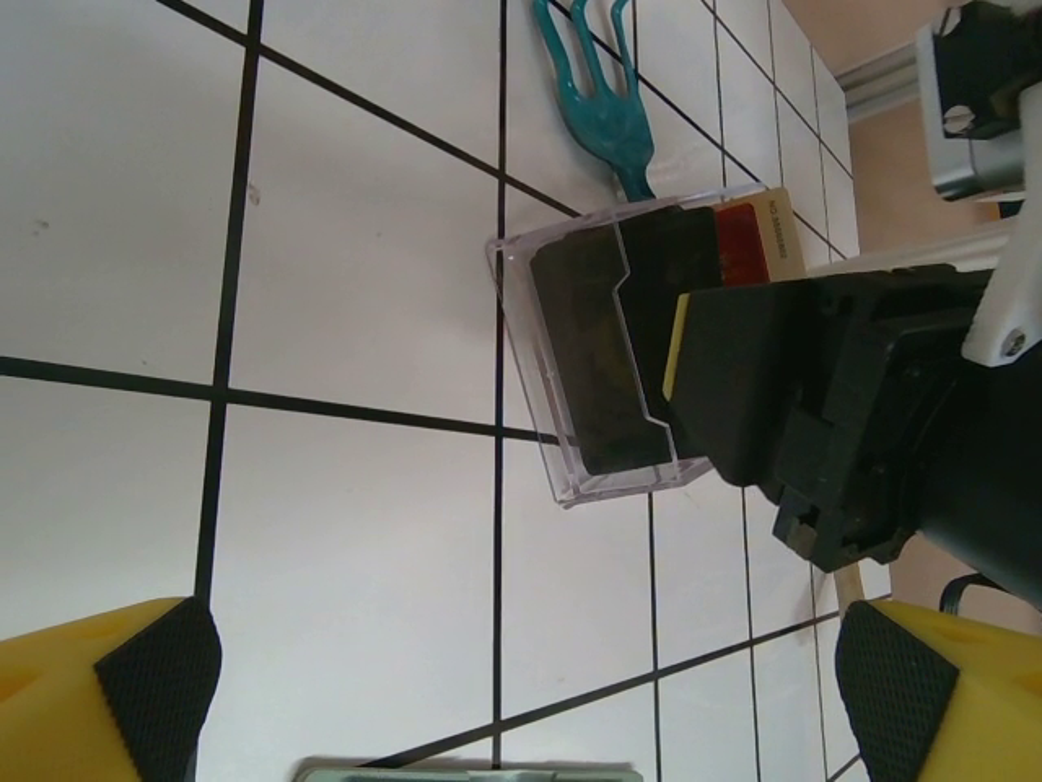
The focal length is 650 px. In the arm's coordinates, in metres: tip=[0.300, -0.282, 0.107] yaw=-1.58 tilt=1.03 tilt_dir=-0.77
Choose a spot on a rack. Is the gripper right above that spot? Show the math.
Rack: pixel (570, 342)
Going straight down, the gripper lands at: (227, 589)
Error right in the image ≈ 0.106 m
Error up in the image ≈ 0.081 m
Image right, in the arm's axes = (cos(yaw), sin(yaw)) = (cos(-1.58), sin(-1.58)) = (-0.009, -1.000)
Image up, in the arm's axes = (-sin(yaw), cos(yaw)) = (1.000, -0.009)
Move = error right · image right + error up · image up = 0.106 · (-0.009, -1.000) + 0.081 · (1.000, -0.009) = (0.080, -0.107) m
New position = tip + move = (0.300, -0.282) + (0.080, -0.107) = (0.380, -0.389) m
Length of the move = √(0.080² + (-0.107)²) = 0.134 m
Lined up (within 0.02 m)? 0.134 ≥ 0.02, so no
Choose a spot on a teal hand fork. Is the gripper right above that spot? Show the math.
Teal hand fork: pixel (603, 98)
Going straight down, the gripper lands at: (227, 589)
Error right in the image ≈ 0.152 m
Error up in the image ≈ 0.214 m
Image right, in the arm's axes = (cos(yaw), sin(yaw)) = (cos(-1.58), sin(-1.58)) = (-0.009, -1.000)
Image up, in the arm's axes = (-sin(yaw), cos(yaw)) = (1.000, -0.009)
Move = error right · image right + error up · image up = 0.152 · (-0.009, -1.000) + 0.214 · (1.000, -0.009) = (0.213, -0.154) m
New position = tip + move = (0.300, -0.282) + (0.213, -0.154) = (0.513, -0.436) m
Length of the move = √(0.213² + (-0.154)²) = 0.263 m
Lined up (within 0.02 m)? 0.263 ≥ 0.02, so no
